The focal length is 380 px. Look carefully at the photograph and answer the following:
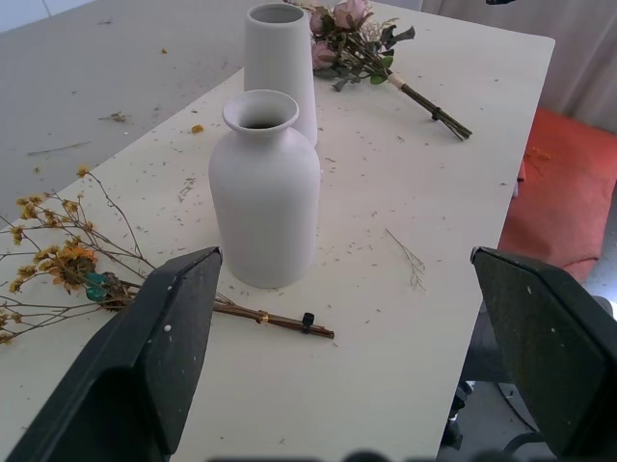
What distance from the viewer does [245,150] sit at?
0.23m

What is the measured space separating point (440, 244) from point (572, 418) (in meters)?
0.28

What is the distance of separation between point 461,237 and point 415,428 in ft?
0.58

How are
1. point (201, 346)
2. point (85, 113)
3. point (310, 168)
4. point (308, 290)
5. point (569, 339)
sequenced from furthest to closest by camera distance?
point (85, 113), point (308, 290), point (310, 168), point (201, 346), point (569, 339)

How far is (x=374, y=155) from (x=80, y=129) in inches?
13.39

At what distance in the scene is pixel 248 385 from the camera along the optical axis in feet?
0.84

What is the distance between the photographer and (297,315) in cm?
29.1

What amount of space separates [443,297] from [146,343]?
0.28 meters

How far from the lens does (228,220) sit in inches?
10.14

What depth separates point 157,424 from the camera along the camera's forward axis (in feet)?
0.22

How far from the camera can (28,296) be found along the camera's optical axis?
0.953ft

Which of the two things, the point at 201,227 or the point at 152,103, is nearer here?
the point at 201,227

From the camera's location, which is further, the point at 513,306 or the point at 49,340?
the point at 49,340

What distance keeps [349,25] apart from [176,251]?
0.38 meters

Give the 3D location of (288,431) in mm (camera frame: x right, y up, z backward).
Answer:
(-12, -125, -238)

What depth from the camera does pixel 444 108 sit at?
1.624 feet

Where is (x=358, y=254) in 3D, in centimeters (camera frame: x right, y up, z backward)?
(4.3, -1.8, -33.0)

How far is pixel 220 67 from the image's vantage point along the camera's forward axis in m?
0.54

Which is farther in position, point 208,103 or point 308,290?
point 208,103

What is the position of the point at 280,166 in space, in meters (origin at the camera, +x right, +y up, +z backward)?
(-0.017, 0.040, -0.231)

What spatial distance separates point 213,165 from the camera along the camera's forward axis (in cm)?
24.4

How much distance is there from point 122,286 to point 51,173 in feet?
0.64

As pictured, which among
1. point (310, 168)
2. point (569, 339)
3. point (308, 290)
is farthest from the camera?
point (308, 290)
